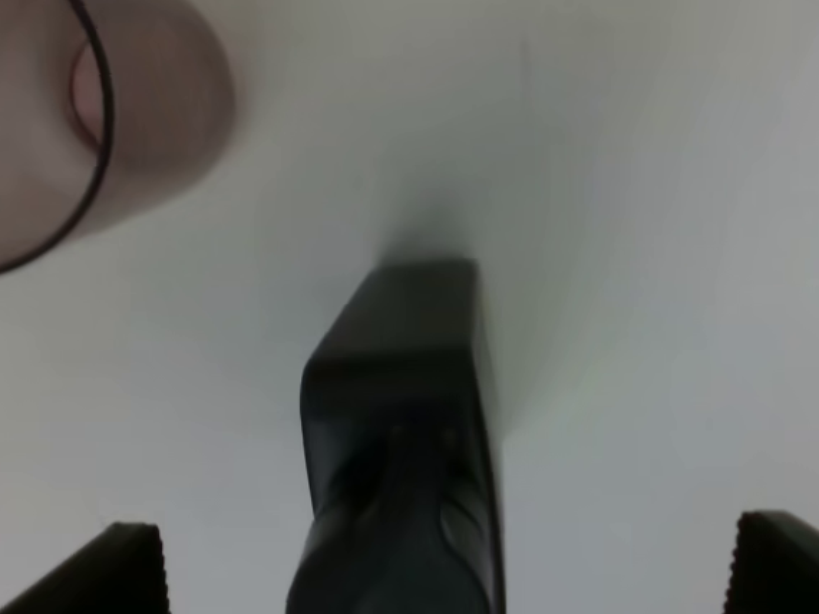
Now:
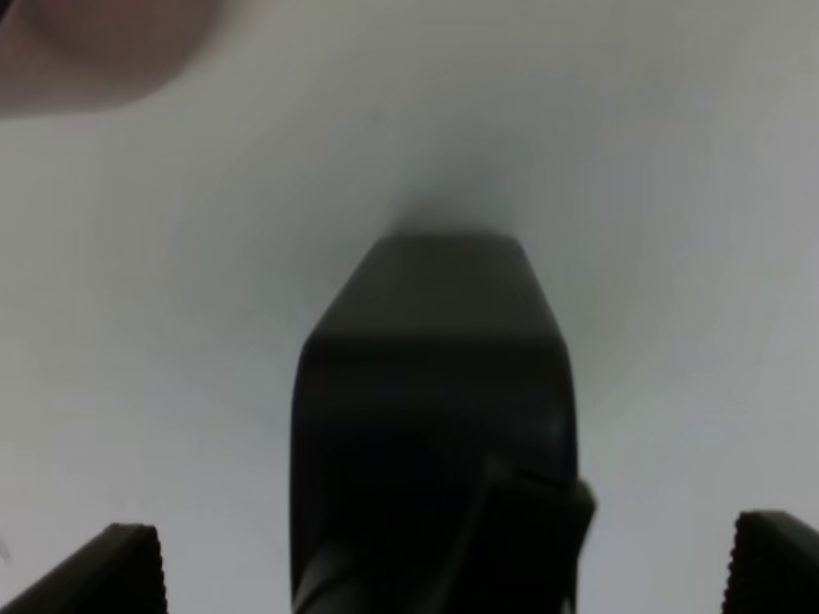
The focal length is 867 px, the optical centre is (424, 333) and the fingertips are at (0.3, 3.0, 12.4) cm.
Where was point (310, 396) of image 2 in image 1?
[311, 403]
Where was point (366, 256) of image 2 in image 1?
[357, 289]
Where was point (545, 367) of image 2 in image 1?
[459, 363]
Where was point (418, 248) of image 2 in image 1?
[398, 276]
